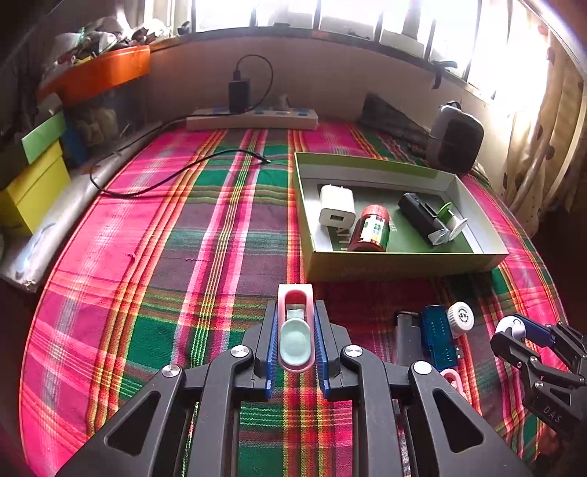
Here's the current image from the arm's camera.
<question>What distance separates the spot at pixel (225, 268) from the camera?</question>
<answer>about 17.5cm</answer>
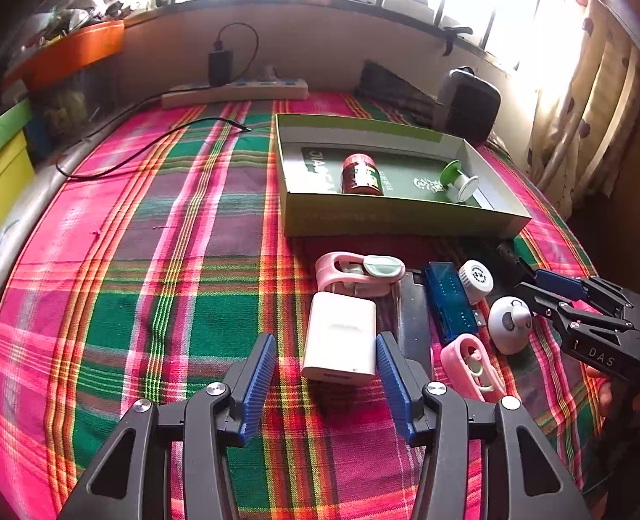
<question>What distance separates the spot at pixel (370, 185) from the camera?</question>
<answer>about 16.7cm</answer>
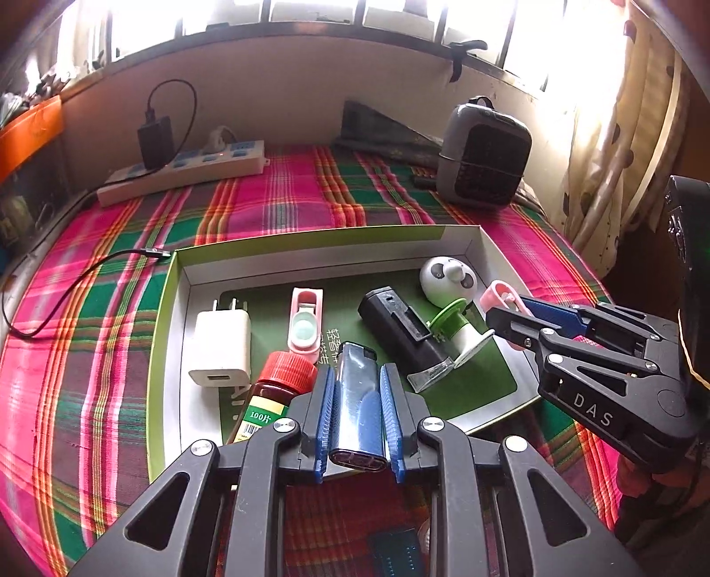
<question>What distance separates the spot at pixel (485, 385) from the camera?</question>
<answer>about 16.0cm</answer>
